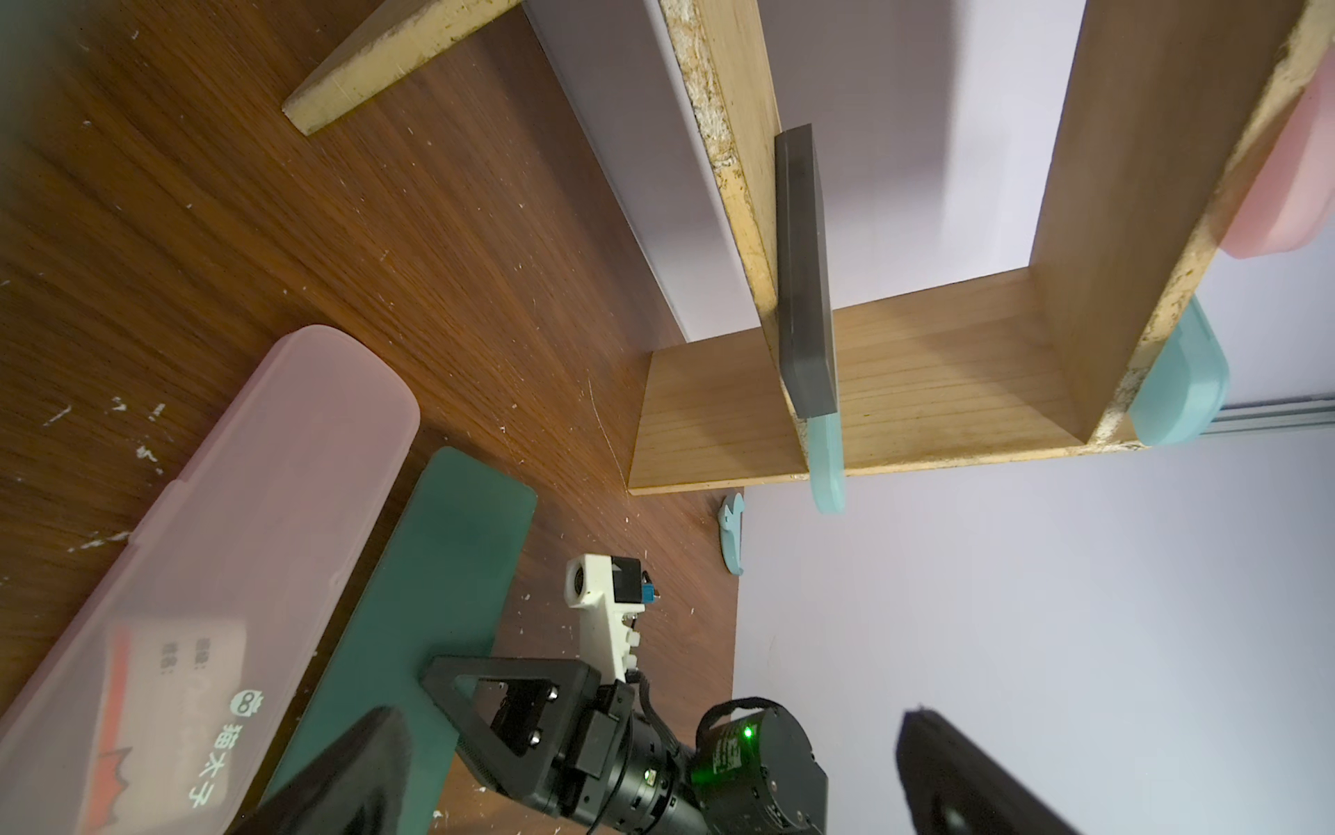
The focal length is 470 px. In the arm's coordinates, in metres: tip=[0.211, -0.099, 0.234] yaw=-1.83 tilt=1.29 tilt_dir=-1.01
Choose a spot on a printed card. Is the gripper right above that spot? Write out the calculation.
Printed card: pixel (173, 680)
Spot straight below the gripper: (157, 675)
Gap right in the picture ≈ 0.005 m
Gap up in the picture ≈ -0.002 m
Picture right, in the arm's axes = (cos(yaw), sin(yaw)) = (cos(-1.83), sin(-1.83)) = (-0.256, -0.967)
Picture up, in the arm's axes = (-sin(yaw), cos(yaw)) = (0.967, -0.256)
Move = gap right × picture right + gap up × picture up = 0.005 × (-0.256, -0.967) + (-0.002) × (0.967, -0.256) = (-0.003, -0.004) m
Goal = tip + move = (0.211, -0.099) + (-0.003, -0.004) = (0.208, -0.103) m
Length of the move = √((-0.003)² + (-0.004)²) = 0.005 m
Lined up (within 0.02 m)? 0.005 < 0.02, so yes
